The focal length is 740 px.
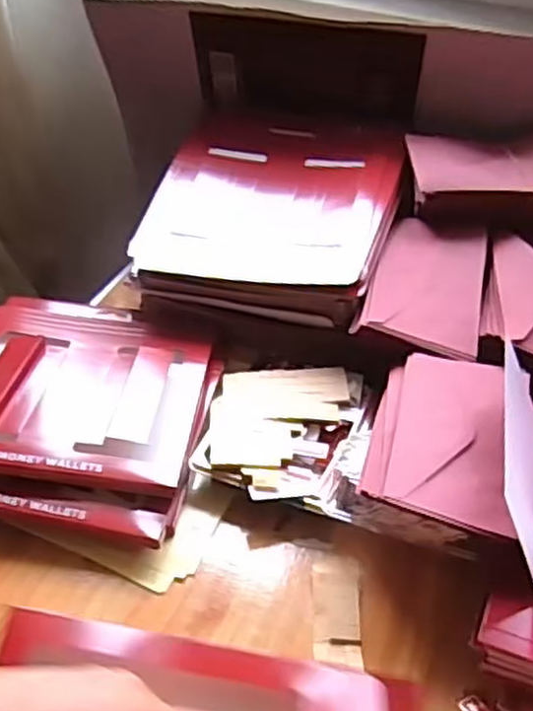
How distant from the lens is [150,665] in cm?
37.0

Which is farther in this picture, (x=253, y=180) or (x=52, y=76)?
(x=52, y=76)

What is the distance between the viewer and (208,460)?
0.54 meters

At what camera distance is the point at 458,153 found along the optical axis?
29.13 inches

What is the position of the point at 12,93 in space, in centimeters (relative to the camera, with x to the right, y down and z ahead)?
(-29.9, -30.2, 93.6)

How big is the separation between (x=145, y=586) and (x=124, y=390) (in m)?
0.17

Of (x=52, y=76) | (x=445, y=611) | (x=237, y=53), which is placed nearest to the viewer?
(x=445, y=611)

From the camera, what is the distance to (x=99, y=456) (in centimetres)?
51.7

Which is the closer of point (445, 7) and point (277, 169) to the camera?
point (277, 169)

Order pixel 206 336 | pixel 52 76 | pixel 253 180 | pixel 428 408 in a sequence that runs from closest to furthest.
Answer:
pixel 428 408, pixel 206 336, pixel 253 180, pixel 52 76

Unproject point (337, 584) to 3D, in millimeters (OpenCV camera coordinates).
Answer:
(48, 155, 483)

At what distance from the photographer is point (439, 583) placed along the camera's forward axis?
493 millimetres

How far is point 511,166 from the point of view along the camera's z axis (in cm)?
71.8

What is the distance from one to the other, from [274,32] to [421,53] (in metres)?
0.15

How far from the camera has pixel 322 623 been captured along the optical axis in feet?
1.50

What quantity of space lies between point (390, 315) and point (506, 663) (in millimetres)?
284

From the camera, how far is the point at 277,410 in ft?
1.91

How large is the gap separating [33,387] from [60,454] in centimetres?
8.3

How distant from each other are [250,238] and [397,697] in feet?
1.35

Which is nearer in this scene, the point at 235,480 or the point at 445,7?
the point at 235,480

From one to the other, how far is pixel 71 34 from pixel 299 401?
575 millimetres

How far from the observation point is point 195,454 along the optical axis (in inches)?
21.43

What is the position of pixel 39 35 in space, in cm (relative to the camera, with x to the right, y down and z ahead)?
(-25.6, -35.4, 90.8)
